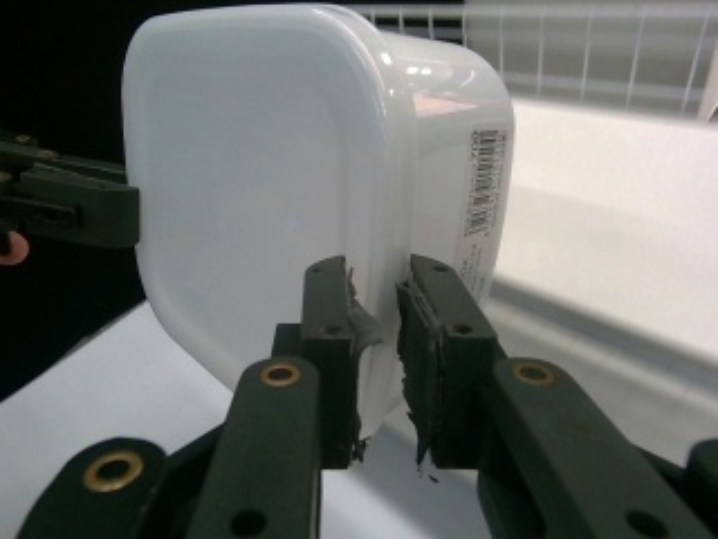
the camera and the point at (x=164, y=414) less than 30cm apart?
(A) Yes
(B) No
B
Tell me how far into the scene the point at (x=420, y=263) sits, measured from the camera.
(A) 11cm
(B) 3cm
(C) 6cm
A
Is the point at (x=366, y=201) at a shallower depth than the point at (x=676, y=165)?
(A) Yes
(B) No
A
